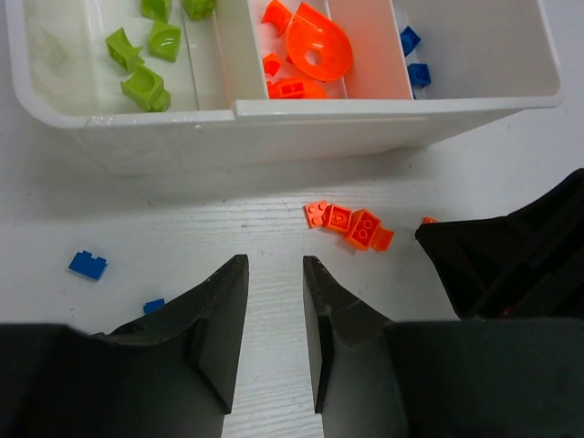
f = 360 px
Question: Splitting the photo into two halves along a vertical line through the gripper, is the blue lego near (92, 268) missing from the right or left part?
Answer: Right.

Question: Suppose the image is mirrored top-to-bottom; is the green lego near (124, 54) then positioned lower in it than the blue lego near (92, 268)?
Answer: Yes.

